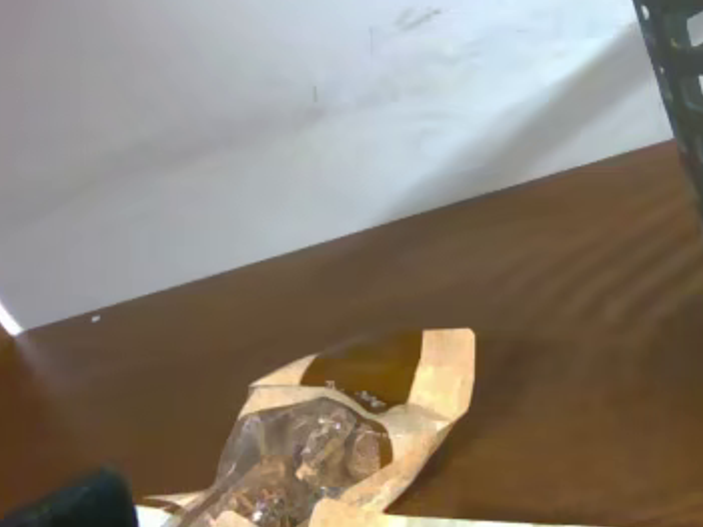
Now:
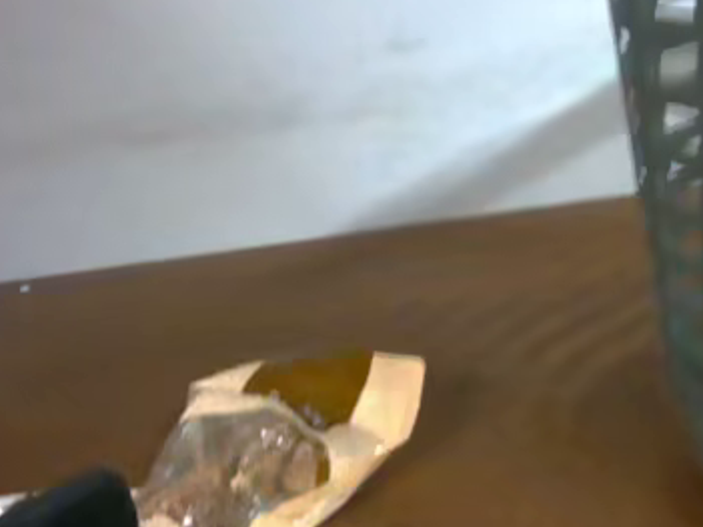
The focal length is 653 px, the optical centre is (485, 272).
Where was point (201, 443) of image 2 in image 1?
[262, 438]
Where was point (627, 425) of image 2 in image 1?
[695, 370]
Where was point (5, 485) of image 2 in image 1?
hidden
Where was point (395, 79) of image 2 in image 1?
[413, 57]
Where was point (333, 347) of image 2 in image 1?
[387, 333]
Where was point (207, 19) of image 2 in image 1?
[221, 28]
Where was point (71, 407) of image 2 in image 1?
[146, 423]
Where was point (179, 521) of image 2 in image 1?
[248, 516]
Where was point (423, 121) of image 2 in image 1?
[448, 95]
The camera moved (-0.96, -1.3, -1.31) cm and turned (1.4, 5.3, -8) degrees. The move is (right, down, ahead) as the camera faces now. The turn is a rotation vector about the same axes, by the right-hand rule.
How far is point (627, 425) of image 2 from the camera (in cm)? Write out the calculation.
Same point in image 1: (695, 370)
Lens distortion: small
With the camera's turn undone = (695, 370) rotated by (-1.4, -5.3, 8) degrees = (615, 407)
Shift in y = 407 - 425 = -18 px
Pixels from centre = 407 - 272 = 135 px
Depth = (focal length * move down - pixels from centre * move ahead) / shift = (653 * (-1.3) - 135 * (-1.31)) / (-18) = (-848.9 - (-176.85)) / (-18) = -672.05 / (-18) = 37.3 cm
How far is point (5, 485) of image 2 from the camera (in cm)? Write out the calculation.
Same point in image 1: hidden, so can't triangulate
Estimated depth ~ 38.8 cm
